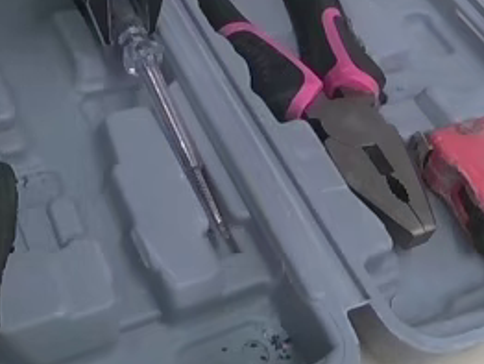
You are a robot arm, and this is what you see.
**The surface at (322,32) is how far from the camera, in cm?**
The camera is 26.0 centimeters from the surface at (322,32).

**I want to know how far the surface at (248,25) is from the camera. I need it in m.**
0.253 meters or so.

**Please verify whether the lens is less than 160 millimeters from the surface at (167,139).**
No

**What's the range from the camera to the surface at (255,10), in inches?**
Maybe 10.8 inches.

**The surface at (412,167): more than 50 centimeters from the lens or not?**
No

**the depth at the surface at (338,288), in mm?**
About 195 millimeters.

